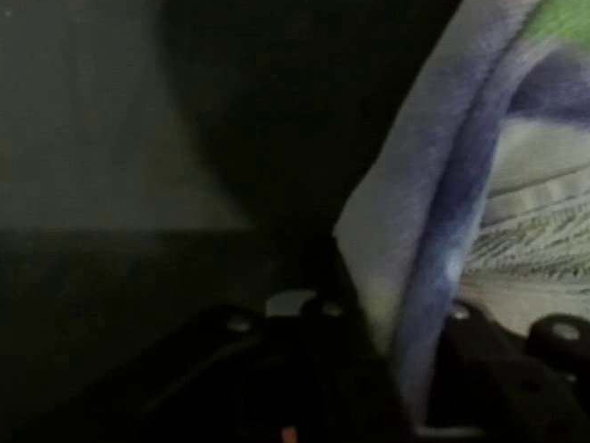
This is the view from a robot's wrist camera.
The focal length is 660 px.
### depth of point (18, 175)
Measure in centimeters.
16.2

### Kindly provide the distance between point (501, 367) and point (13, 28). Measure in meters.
0.129

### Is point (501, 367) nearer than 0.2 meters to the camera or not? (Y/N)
Y

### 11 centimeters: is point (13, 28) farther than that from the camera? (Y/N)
Y

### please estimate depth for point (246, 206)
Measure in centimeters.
17.1

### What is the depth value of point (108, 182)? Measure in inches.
6.5

